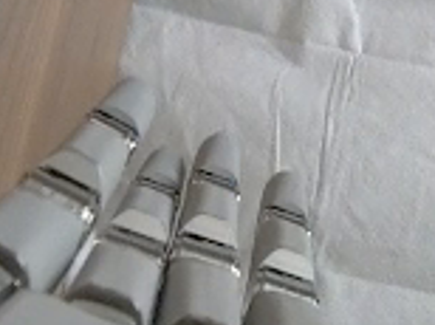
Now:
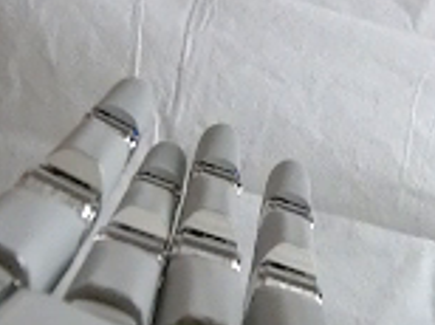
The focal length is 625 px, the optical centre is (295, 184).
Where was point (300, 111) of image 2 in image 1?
out of view
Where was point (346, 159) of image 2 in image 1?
out of view
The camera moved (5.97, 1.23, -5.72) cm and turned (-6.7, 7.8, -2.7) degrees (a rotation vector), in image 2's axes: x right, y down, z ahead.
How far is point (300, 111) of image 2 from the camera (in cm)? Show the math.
Same point in image 1: out of view, so can't triangulate
Estimated depth ~ 60.0 cm
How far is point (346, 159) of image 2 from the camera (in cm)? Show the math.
Same point in image 1: out of view, so can't triangulate
Estimated depth ~ 61.2 cm
